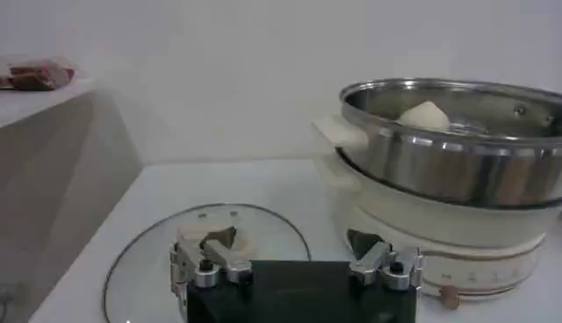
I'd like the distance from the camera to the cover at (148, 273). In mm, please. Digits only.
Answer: 403
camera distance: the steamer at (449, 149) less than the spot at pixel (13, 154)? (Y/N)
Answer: Y
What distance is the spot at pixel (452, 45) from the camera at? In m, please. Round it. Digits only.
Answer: 0.62
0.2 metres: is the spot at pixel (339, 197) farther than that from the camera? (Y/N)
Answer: Y
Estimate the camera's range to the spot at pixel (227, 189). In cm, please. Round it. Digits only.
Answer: 61
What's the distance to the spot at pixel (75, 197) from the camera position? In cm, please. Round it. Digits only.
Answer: 76
